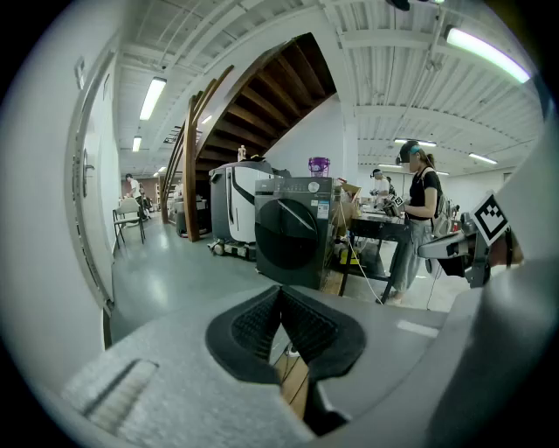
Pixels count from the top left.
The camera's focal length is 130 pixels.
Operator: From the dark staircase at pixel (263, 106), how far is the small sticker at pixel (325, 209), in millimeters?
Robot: ~1716 millimeters.
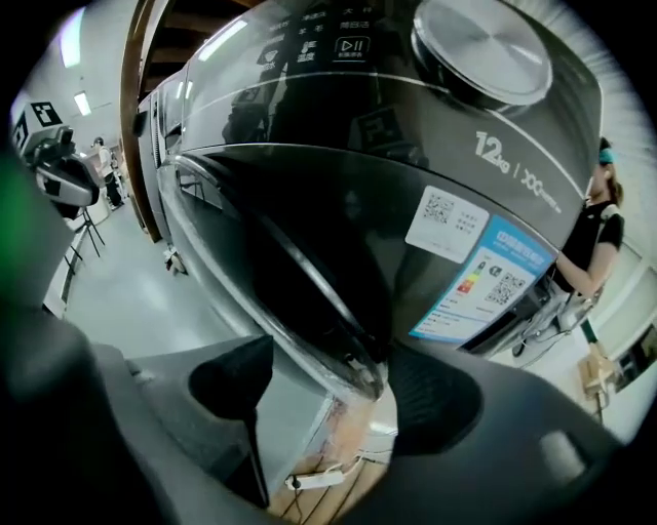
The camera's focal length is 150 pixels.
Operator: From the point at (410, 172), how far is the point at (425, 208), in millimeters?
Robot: ~21 millimeters.
